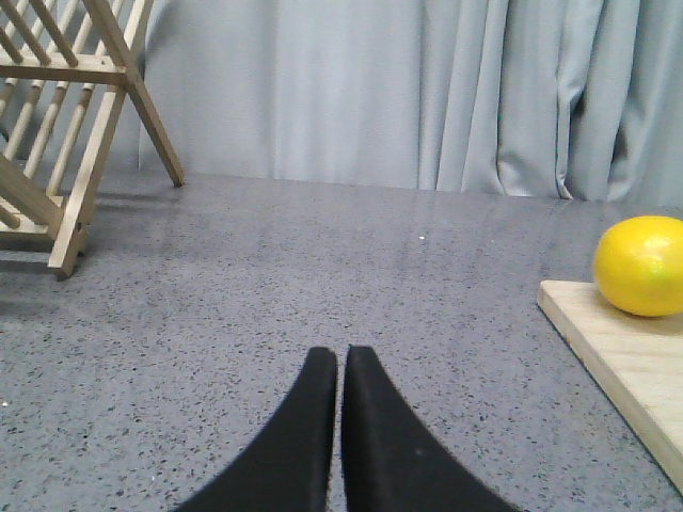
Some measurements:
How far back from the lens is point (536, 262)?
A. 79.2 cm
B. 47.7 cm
B
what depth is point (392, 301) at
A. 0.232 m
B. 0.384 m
B
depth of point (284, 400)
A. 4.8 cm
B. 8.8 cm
B
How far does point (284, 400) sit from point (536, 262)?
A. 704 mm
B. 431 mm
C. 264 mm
B
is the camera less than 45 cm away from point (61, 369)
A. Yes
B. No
A
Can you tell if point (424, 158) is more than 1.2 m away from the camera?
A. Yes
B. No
B
